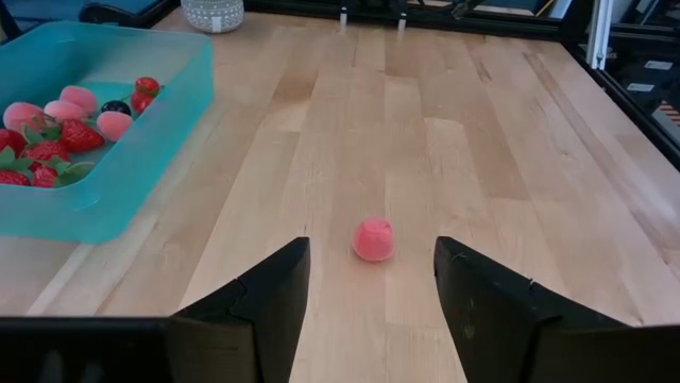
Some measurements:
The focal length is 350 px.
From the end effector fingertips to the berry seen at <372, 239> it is 0.15 metres.
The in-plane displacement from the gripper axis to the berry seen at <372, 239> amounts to 0.01 metres right and 0.06 metres down.
